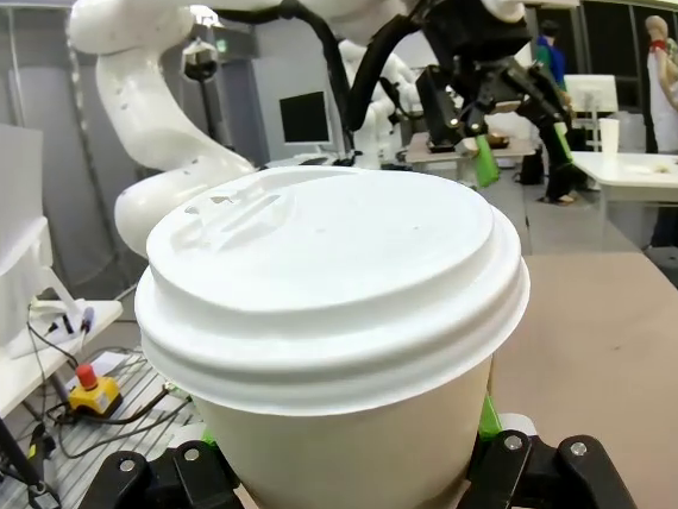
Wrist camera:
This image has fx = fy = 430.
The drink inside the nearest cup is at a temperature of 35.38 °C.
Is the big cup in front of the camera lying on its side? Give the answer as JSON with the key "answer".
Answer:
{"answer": "no"}
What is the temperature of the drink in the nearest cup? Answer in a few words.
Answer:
35.38 °C
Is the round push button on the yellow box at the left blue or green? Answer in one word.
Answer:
Red
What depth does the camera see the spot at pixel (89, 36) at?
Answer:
51.8 cm
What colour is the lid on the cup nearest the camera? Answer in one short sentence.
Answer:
The lid is white.
